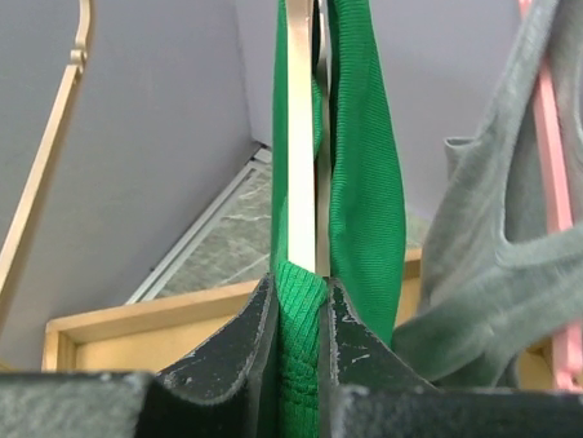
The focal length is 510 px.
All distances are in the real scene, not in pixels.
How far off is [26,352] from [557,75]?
58.0 cm

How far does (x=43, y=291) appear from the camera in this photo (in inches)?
21.96

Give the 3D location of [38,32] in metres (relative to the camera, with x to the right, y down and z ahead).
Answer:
(-0.206, -0.151, 0.426)

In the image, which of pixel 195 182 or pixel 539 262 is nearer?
pixel 539 262

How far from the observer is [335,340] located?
3.71 inches

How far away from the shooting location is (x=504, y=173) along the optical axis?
12.95 inches

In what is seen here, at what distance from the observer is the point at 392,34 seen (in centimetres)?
52.4

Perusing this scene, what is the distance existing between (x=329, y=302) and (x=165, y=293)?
569 millimetres

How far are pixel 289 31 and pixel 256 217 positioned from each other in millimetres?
566

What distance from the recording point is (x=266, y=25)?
0.62m

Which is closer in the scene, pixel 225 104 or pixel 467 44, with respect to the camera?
pixel 467 44

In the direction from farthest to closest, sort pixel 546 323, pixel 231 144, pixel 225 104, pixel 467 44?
1. pixel 231 144
2. pixel 225 104
3. pixel 467 44
4. pixel 546 323

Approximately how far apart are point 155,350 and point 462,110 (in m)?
0.45

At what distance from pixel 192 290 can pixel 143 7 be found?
33.3cm

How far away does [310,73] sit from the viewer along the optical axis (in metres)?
0.15

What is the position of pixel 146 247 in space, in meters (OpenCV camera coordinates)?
(-0.193, 0.038, 0.690)

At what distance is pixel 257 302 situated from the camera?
0.382 ft

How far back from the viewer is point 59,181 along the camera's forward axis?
0.51 meters

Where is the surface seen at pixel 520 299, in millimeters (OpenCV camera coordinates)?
(122, 43, 259)

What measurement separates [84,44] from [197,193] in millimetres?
401

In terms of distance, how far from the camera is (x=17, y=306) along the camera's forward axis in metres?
0.54

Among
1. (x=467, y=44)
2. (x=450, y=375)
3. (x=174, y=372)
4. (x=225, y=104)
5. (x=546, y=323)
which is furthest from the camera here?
(x=225, y=104)

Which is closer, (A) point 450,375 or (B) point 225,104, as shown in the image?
(A) point 450,375
